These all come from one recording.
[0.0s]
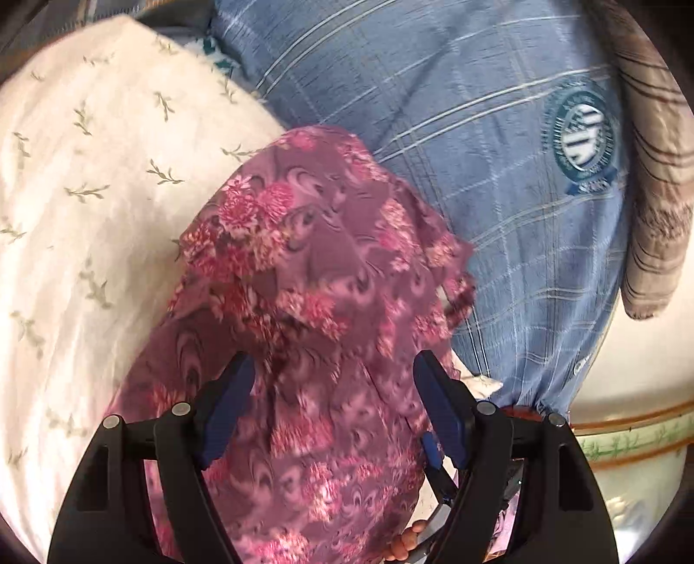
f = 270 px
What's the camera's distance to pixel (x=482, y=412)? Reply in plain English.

Maybe 2.7 in.

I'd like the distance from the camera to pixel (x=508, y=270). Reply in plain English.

It's roughly 12.8 in from the lens.

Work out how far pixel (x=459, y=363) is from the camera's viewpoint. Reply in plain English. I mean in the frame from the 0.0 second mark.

Roughly 17.7 in.

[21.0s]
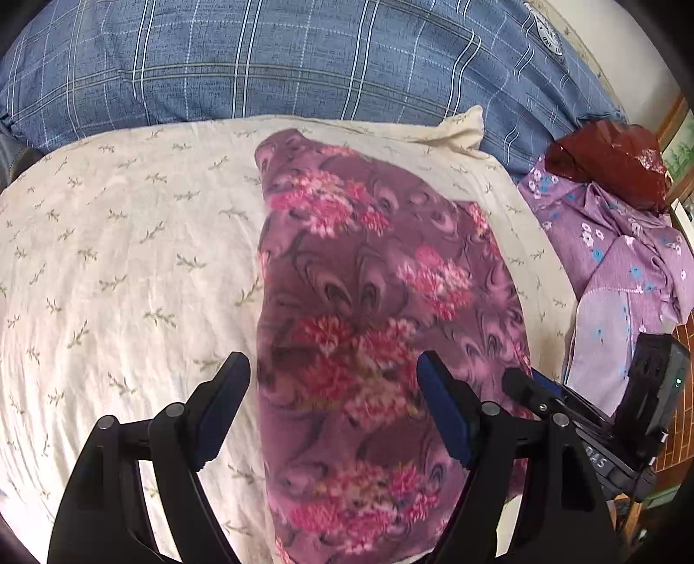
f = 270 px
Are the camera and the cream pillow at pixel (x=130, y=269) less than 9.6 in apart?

yep

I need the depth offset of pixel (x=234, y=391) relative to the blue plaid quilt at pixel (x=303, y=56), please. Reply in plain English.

My estimate is -6.3 in.

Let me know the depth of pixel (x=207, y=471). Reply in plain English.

Maybe 4.8 in.

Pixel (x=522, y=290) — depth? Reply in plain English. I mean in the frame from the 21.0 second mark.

Estimated at 10.1 in.

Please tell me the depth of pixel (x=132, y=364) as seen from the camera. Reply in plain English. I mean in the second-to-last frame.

3.9 in or so.

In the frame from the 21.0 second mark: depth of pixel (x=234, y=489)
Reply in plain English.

Somewhere near 4.8 in.

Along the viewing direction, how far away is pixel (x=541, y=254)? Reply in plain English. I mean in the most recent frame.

Its depth is about 11.6 in.

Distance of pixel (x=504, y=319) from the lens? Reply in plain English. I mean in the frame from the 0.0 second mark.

Looks like 15.1 in.

